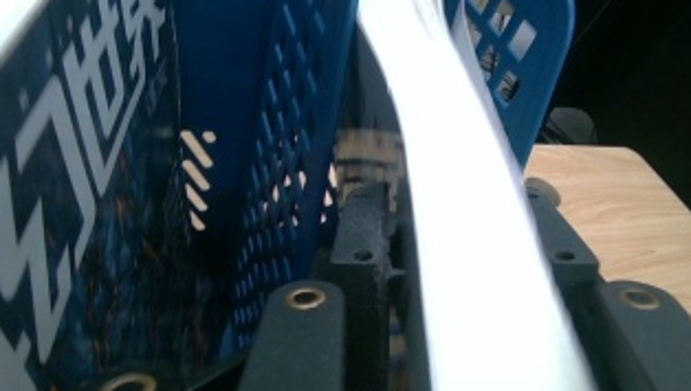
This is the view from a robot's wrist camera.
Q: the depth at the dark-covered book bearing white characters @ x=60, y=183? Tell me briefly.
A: About 10.1 centimeters.
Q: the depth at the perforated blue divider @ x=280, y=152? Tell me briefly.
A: About 20.8 centimeters.
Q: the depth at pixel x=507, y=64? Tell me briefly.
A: About 19.1 centimeters.
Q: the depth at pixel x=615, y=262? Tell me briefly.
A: About 49.4 centimeters.
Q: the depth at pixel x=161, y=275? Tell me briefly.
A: About 20.5 centimeters.
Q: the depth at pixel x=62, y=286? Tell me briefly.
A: About 10.3 centimeters.
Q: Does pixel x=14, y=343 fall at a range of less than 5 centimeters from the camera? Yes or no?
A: no
